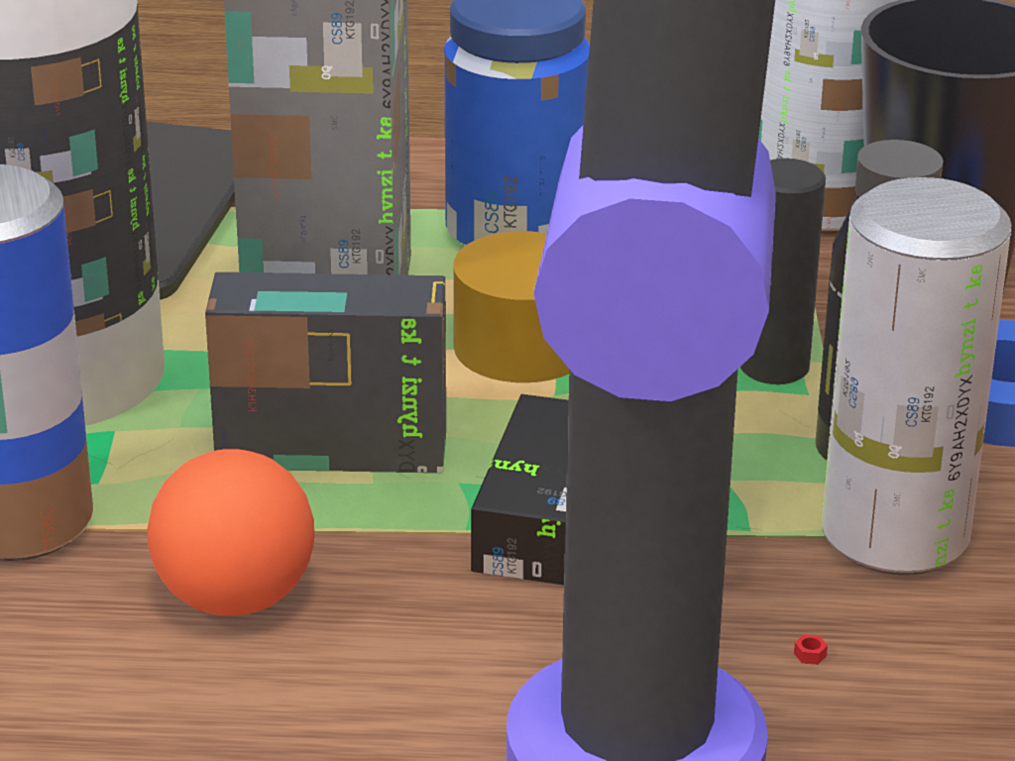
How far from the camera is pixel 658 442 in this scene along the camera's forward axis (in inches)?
26.41

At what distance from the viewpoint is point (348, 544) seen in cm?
88.5

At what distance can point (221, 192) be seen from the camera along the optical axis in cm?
109.5

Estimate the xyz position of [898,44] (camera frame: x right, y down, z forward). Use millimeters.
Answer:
(162, -139, 1024)

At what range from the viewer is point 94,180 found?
90.0 centimetres

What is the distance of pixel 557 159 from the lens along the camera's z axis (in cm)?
103.5

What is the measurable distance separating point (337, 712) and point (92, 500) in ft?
0.475

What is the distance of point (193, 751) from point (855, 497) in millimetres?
244

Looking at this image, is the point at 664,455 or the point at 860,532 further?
the point at 860,532

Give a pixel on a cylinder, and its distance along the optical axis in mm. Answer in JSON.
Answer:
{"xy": [791, 274], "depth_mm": 950}

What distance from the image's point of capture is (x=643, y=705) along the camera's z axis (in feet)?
2.359

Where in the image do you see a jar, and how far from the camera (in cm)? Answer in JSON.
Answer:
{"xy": [509, 111], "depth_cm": 101.8}

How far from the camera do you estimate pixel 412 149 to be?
1154 mm

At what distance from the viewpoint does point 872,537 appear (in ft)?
2.824

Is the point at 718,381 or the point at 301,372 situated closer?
the point at 718,381

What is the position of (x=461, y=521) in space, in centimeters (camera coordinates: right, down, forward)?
(-1.7, 5.1, 89.6)

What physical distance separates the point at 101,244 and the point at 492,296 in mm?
152

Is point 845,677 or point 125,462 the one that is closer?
point 845,677

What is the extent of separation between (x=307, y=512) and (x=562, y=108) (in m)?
0.262
